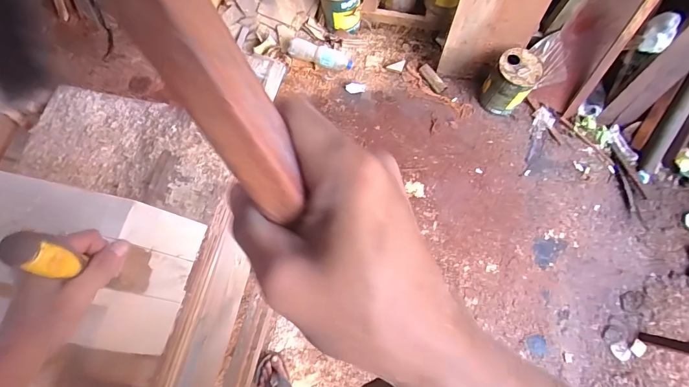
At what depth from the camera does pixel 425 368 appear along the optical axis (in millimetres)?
146

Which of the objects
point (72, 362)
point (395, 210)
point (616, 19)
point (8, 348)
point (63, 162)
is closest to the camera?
point (395, 210)

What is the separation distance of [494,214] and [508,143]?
1.066ft

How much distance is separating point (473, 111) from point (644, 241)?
801mm

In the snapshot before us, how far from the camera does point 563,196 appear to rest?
1.38 m

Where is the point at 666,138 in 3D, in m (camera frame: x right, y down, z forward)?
(1.270, -0.216, 1.429)

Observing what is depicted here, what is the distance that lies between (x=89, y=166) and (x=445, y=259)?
1.12m

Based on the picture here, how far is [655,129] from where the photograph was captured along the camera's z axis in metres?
1.44

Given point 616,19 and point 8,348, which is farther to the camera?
point 616,19

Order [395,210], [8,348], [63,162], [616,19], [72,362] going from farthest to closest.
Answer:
1. [616,19]
2. [63,162]
3. [72,362]
4. [8,348]
5. [395,210]

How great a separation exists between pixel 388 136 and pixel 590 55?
0.86 metres

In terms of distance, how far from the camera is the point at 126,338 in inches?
17.24

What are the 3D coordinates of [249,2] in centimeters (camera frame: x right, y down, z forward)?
(-42.0, -84.7, 160.2)

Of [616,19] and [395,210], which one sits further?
[616,19]

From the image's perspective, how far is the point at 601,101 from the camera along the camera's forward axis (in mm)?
1493

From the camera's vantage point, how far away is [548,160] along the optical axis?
4.794 ft

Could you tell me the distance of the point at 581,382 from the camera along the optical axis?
1.18 m

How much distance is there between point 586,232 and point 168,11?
159.7cm

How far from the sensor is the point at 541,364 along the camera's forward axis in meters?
1.19

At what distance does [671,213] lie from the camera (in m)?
1.41

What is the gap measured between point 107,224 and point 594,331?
4.736 ft

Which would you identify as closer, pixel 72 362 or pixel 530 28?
pixel 72 362

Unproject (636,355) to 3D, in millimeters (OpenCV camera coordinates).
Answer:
(954, 529, 1180)
